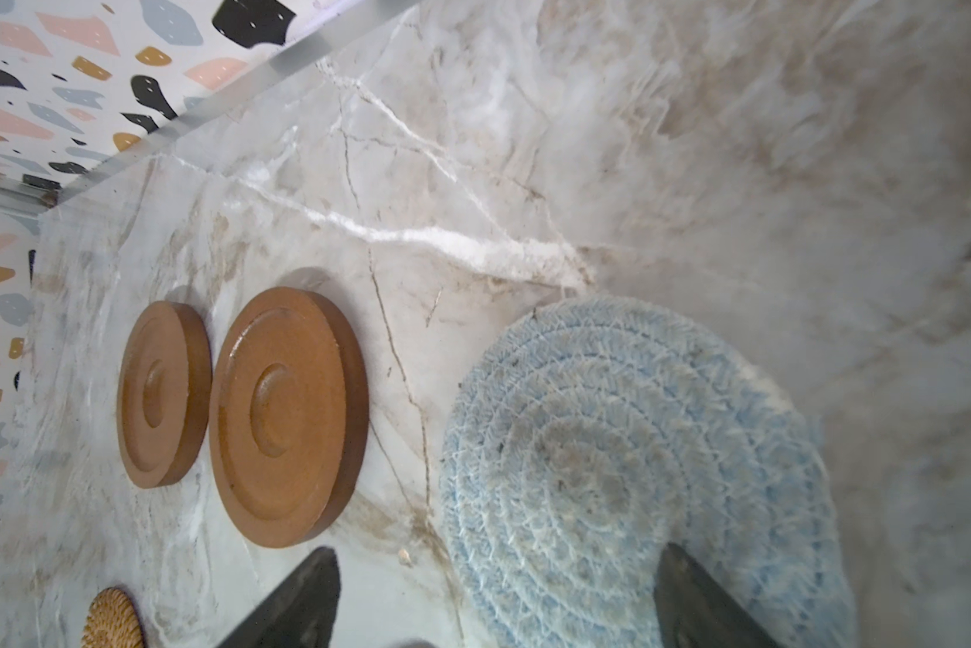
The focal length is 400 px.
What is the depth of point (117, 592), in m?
0.264
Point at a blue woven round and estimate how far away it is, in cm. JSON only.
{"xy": [624, 441], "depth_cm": 10.3}
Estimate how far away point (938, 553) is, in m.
0.077
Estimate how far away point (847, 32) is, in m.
0.092
